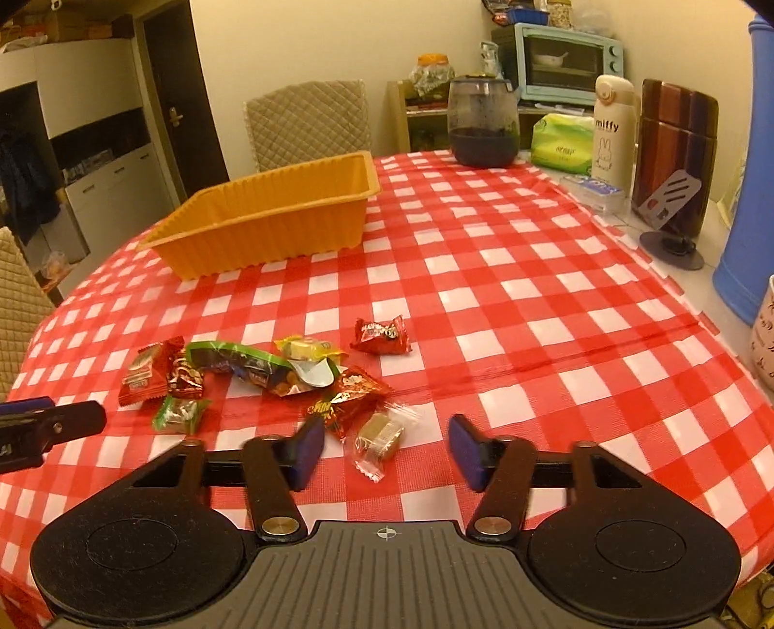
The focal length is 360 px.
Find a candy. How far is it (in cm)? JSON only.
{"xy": [375, 337], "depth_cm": 24.3}
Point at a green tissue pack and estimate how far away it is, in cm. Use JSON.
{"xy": [562, 141], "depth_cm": 52.3}
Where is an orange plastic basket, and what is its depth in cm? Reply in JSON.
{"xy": [307, 208], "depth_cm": 32.4}
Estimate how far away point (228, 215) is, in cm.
49.4
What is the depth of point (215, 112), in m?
1.199
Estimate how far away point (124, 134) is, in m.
2.067
